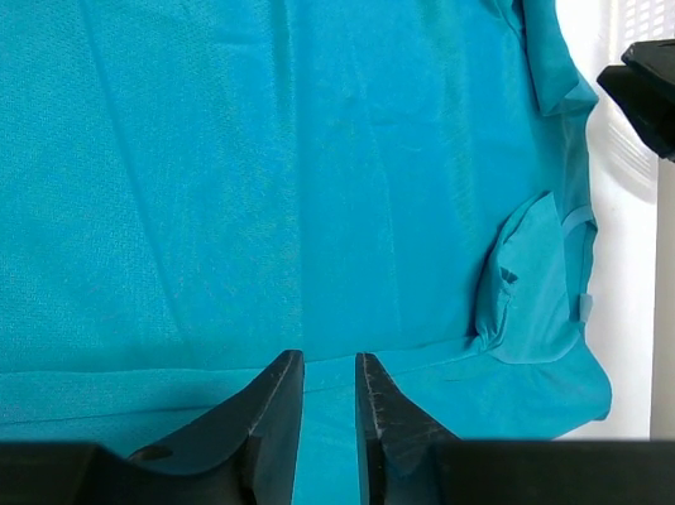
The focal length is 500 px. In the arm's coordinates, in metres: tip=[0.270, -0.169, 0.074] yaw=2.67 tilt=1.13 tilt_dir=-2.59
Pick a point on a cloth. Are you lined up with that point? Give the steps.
Cloth: pixel (328, 379)
Where the gripper would land, going straight down: (217, 351)
Gap right in the picture ≈ 0.058 m
Gap up in the picture ≈ -0.017 m
Picture right, in the arm's axes = (cos(yaw), sin(yaw)) = (cos(2.67), sin(2.67)) = (-0.891, 0.454)
Picture up, in the arm's axes = (-sin(yaw), cos(yaw)) = (-0.454, -0.891)
Move = gap right × picture right + gap up × picture up = 0.058 × (-0.891, 0.454) + (-0.017) × (-0.454, -0.891) = (-0.044, 0.041) m
Target = tip + move = (0.270, -0.169) + (-0.044, 0.041) = (0.226, -0.128) m
Distance to move = √((-0.044)² + 0.041²) = 0.060 m
Lined up (within 0.02 m)? 0.060 ≥ 0.02, so no
